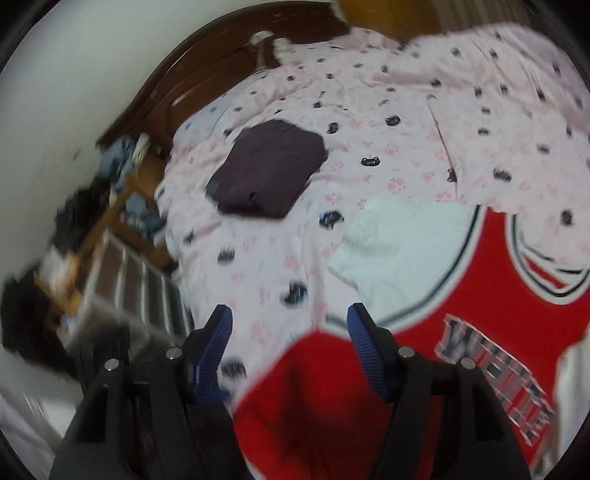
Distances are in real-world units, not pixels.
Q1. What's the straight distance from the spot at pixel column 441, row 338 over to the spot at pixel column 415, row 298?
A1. 4.8 cm

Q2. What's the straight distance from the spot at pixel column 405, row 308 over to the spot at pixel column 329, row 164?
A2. 27.1 cm

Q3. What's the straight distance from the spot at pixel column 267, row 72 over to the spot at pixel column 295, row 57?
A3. 21.8 cm

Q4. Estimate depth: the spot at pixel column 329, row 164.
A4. 36.5 cm

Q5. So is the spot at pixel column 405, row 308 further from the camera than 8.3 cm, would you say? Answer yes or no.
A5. yes

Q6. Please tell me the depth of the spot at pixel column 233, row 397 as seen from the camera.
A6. 21.0 cm

